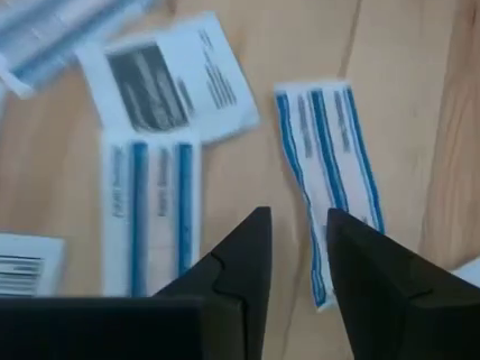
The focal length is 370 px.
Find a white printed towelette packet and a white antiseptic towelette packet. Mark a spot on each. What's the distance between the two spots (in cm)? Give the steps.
White printed towelette packet: at (166, 77), depth ≈ 14.4 cm
White antiseptic towelette packet: at (150, 184), depth ≈ 13.5 cm
Gap in the image plane ≈ 4.2 cm
Depth gap = 14.4 - 13.5 = 0.9 cm
Total distance = √(gap in the image plane² + depth gap²) = √(4.2² + 0.9²) = 4.3 cm
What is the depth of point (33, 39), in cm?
14.0
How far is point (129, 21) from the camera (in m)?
0.15
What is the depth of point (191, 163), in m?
0.14
